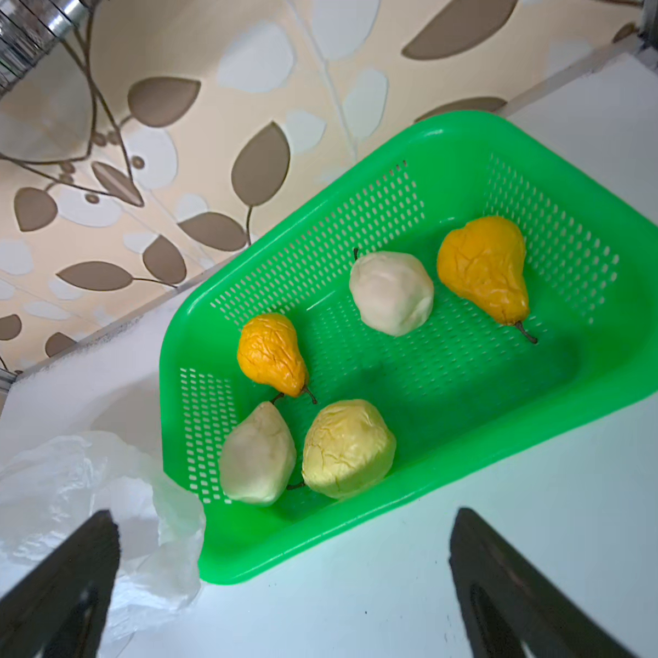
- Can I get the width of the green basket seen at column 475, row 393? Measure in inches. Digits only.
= 10.1
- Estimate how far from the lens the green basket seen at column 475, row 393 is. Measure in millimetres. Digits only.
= 303
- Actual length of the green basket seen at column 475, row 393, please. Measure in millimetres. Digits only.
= 380
